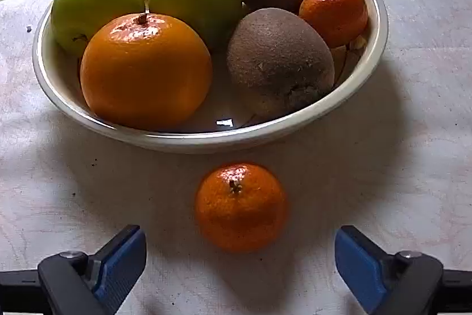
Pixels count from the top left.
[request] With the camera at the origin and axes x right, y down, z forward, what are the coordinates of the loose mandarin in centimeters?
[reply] (0.1, 2.8, 15.8)
